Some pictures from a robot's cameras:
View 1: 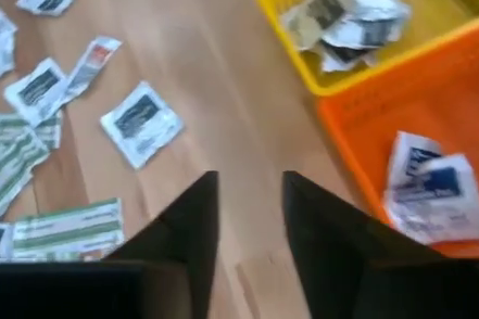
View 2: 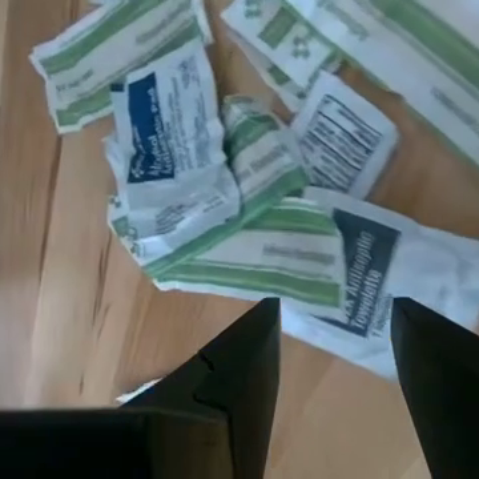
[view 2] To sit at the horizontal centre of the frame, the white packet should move left.
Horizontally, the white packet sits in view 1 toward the left.
